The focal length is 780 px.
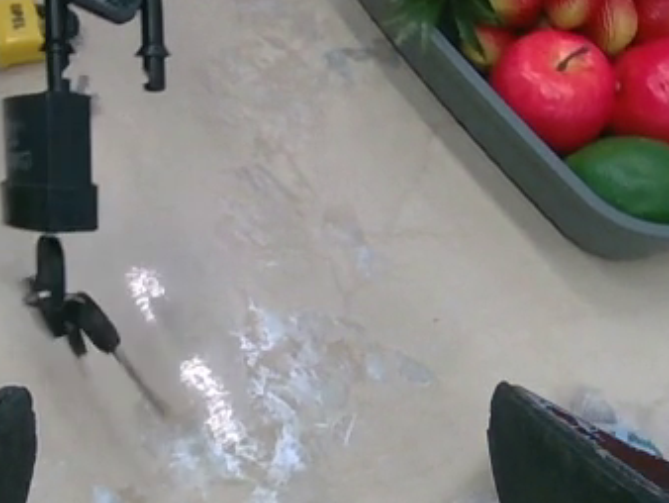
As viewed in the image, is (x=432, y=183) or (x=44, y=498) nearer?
(x=44, y=498)

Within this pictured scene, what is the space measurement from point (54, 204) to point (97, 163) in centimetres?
27.1

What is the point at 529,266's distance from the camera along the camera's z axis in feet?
1.657

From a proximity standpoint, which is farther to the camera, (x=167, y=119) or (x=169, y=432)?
(x=167, y=119)

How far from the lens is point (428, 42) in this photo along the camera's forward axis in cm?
50.8

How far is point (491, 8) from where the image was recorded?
1.725 ft

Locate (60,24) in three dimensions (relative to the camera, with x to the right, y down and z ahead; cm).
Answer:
(-9.2, -7.6, 25.9)

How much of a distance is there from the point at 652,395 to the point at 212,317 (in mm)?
264

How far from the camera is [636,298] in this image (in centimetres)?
50.2

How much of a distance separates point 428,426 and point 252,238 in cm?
15.8

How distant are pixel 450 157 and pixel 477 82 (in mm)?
65

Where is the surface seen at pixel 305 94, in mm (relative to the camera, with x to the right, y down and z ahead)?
(-21, -109, 554)

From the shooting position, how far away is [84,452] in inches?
16.31

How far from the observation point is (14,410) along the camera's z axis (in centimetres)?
13.2

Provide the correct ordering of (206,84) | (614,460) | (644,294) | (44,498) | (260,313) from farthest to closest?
(206,84) > (644,294) > (260,313) > (44,498) > (614,460)

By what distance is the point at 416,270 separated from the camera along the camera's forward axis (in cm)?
49.4

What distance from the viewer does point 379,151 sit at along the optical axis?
53.7 cm

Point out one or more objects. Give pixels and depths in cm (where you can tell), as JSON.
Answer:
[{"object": "black cylinder", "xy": [50, 159], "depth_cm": 24.6}, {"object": "black-headed key", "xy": [88, 327]}, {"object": "black hook", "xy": [151, 16], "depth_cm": 27.5}]
